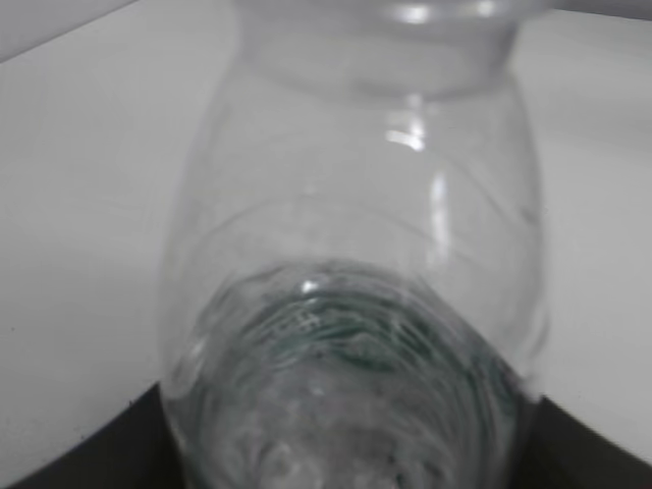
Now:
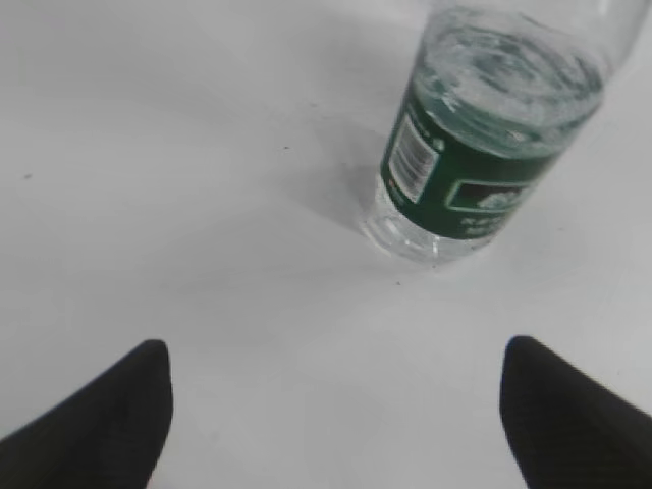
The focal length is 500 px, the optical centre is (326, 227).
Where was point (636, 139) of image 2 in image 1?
[598, 368]
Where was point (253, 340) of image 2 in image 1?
out of view
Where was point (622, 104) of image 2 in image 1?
[567, 316]
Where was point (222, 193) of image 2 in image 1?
out of view
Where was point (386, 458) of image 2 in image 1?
out of view
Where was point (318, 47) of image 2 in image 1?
[145, 294]
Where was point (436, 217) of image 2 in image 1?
out of view
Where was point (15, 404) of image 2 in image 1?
out of view
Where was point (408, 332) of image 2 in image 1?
out of view
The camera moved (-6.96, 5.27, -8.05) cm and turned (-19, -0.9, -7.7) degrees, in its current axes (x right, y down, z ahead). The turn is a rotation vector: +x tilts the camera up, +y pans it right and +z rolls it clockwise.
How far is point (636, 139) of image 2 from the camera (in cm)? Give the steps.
Match in image 1: (598, 368)
Lens distortion: small
With the camera's turn undone = (598, 368) rotated by (19, 0.9, 7.7) degrees = (585, 234)
Shift in y = 234 - 139 = 95 px
Pixels from centre = 234 - 227 = 7 px
Depth = (focal length * move down - pixels from centre * move ahead) / shift = (500 * 5.27 - 7 * (-8.05)) / 95 = (2635 - (-56.35)) / 95 = 2691.35 / 95 = 28.3 cm
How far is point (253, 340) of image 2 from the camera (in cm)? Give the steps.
Match in image 1: out of view, so can't triangulate
Depth ≈ 20.5 cm
